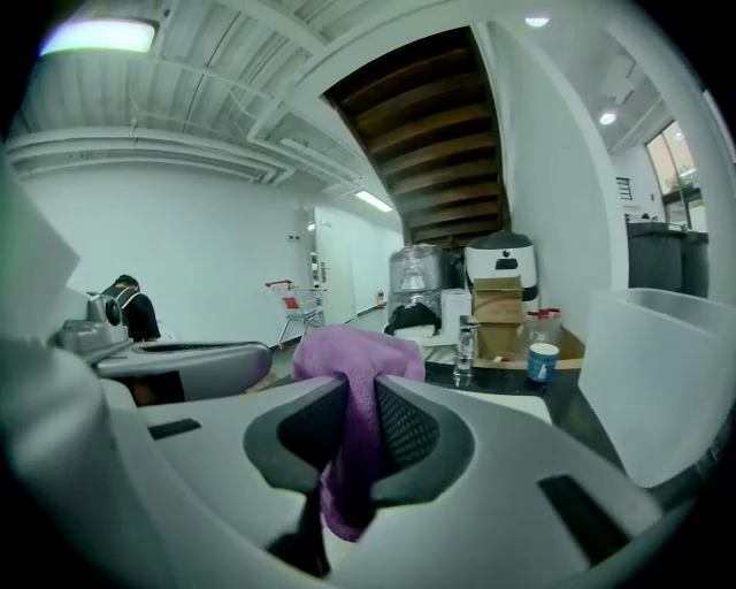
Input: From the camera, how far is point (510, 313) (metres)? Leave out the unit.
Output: 0.89
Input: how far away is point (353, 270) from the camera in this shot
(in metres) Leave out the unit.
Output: 3.46
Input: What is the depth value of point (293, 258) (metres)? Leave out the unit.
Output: 2.33
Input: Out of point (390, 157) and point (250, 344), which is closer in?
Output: point (250, 344)
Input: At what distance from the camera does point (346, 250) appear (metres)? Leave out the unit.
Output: 3.23
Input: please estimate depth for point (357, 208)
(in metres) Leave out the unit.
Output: 3.60
